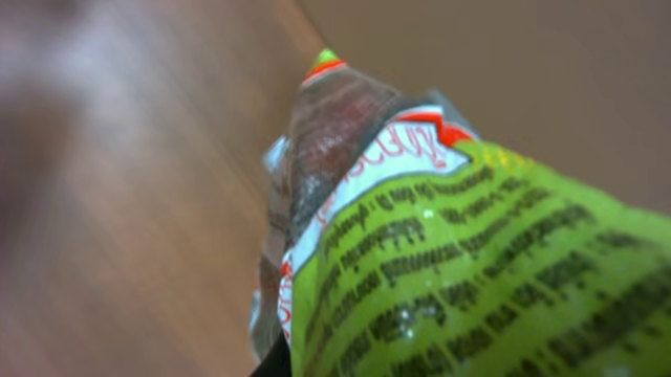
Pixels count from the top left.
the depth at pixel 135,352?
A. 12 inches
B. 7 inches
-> A
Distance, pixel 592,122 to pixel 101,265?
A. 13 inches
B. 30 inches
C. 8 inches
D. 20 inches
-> D
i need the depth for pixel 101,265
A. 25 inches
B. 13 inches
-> B
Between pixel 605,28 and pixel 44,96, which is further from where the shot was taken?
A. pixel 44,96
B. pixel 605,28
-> A
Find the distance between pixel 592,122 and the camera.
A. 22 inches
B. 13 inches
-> B
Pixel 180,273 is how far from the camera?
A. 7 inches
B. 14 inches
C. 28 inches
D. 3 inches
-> B
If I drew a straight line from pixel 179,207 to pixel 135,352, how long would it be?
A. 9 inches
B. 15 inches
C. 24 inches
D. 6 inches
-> D
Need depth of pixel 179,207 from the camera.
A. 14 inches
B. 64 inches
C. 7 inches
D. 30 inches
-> A
